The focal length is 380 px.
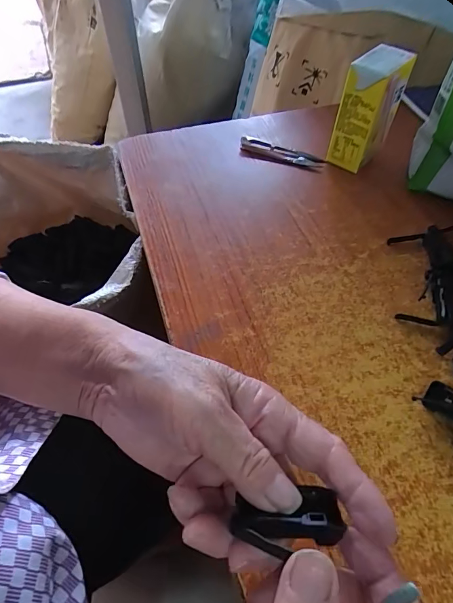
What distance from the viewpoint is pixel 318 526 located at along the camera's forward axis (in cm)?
16.0

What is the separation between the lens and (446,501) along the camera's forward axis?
0.245 meters

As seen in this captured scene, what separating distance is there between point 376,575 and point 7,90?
7.191ft

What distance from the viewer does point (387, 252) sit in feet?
1.205

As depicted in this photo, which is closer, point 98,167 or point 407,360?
point 407,360

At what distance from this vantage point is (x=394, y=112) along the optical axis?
0.415 m

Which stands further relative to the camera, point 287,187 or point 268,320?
point 287,187

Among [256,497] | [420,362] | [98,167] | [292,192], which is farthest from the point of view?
[98,167]

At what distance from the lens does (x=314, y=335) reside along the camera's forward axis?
316 millimetres

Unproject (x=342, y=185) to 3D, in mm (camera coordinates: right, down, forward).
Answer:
(131, -131, 429)

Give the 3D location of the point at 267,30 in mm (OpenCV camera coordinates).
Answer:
(95, -627, 878)

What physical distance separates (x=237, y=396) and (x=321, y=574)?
0.253 ft

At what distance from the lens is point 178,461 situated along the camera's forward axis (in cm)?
20.3

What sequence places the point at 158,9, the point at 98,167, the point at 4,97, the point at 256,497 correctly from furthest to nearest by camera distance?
1. the point at 4,97
2. the point at 158,9
3. the point at 98,167
4. the point at 256,497

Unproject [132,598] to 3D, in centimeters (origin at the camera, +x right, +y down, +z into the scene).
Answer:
(-16.8, 53.2, 67.9)

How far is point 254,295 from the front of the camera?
33.8 centimetres

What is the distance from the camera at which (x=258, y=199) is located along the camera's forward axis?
1.358 feet

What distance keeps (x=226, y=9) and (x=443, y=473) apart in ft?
3.880

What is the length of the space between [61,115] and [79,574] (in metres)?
1.491

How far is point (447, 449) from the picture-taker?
264mm

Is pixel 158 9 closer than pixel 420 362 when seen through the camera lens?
No

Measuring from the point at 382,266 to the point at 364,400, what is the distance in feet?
0.449

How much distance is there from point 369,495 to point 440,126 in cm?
35.6
